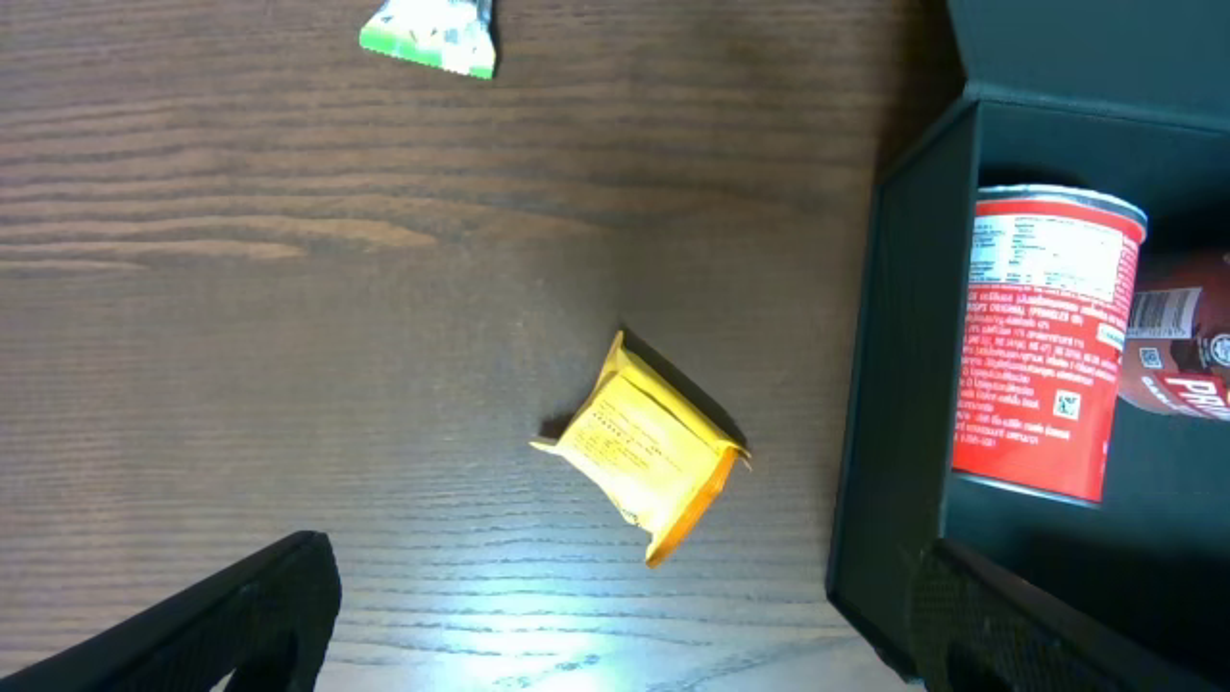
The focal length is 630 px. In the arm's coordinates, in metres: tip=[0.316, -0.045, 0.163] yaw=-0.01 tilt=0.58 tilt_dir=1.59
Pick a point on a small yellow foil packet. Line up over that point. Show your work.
Small yellow foil packet: pixel (642, 443)
Spot straight below the gripper: (622, 480)
Error right in the image ≈ 0.008 m
Error up in the image ≈ 0.014 m
Image right, in the arm's axes = (cos(yaw), sin(yaw)) = (cos(-0.01), sin(-0.01)) = (1.000, -0.010)
Image up, in the arm's axes = (-sin(yaw), cos(yaw)) = (0.010, 1.000)
Move = error right · image right + error up · image up = 0.008 · (1.000, -0.010) + 0.014 · (0.010, 1.000) = (0.008, 0.014) m
Goal = tip + move = (0.316, -0.045) + (0.008, 0.014) = (0.324, -0.031) m
Length of the move = √(0.008² + 0.014²) = 0.016 m
Lined up already (within 0.02 m)? 0.016 < 0.02, so yes
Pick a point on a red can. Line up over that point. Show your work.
Red can: pixel (1057, 233)
Spot straight below the gripper: (622, 480)
Error right in the image ≈ 0.143 m
Error up in the image ≈ 0.084 m
Image right, in the arm's axes = (cos(yaw), sin(yaw)) = (cos(-0.01), sin(-0.01)) = (1.000, -0.010)
Image up, in the arm's axes = (-sin(yaw), cos(yaw)) = (0.010, 1.000)
Move = error right · image right + error up · image up = 0.143 · (1.000, -0.010) + 0.084 · (0.010, 1.000) = (0.144, 0.083) m
Goal = tip + move = (0.316, -0.045) + (0.144, 0.083) = (0.460, 0.038) m
Length of the move = √(0.144² + 0.083²) = 0.166 m
Lined up already (within 0.02 m)? 0.166 ≥ 0.02, so no
